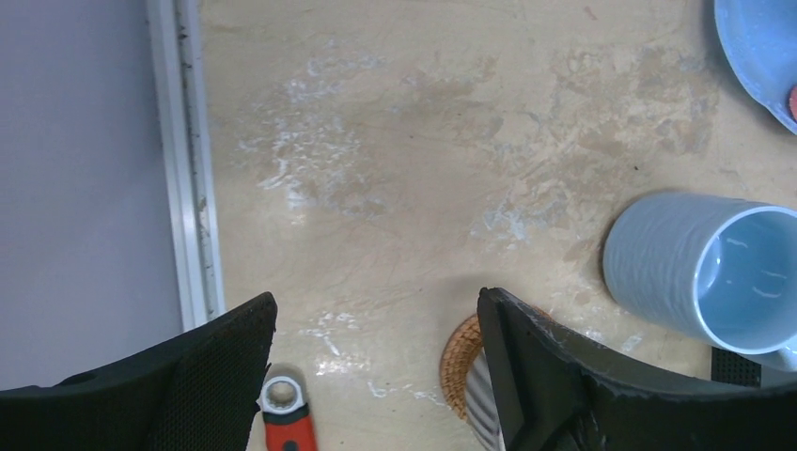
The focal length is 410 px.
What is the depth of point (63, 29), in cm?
22.2
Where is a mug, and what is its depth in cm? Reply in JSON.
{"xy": [701, 249], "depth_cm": 23.6}
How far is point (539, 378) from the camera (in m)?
0.097
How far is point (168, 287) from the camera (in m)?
0.314
